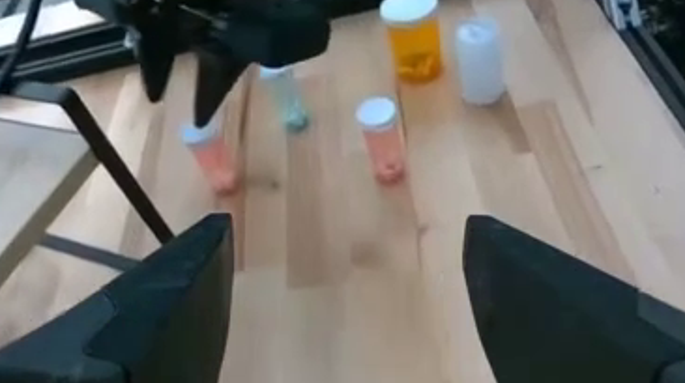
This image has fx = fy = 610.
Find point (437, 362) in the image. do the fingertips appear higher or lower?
In the image, the fingertips appear higher than point (437, 362).
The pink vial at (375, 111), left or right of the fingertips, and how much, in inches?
Relative to the jaws, the side-to-side position of the pink vial at (375, 111) is 1.6in right.
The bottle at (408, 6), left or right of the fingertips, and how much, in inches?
Relative to the jaws, the side-to-side position of the bottle at (408, 6) is 3.0in right.
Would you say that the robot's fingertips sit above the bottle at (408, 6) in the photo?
No.
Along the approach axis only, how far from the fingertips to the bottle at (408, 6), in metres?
Looking down the gripper's axis, the fingertips are behind the bottle at (408, 6) by 0.374m.
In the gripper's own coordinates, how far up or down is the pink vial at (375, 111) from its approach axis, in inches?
The up/down move of the end effector in its own frame that lines it up with the pink vial at (375, 111) is 2.6in down.
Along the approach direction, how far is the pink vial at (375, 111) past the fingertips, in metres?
Moving straight along its axis, the tool tip reaches the level of the pink vial at (375, 111) after 0.284m.
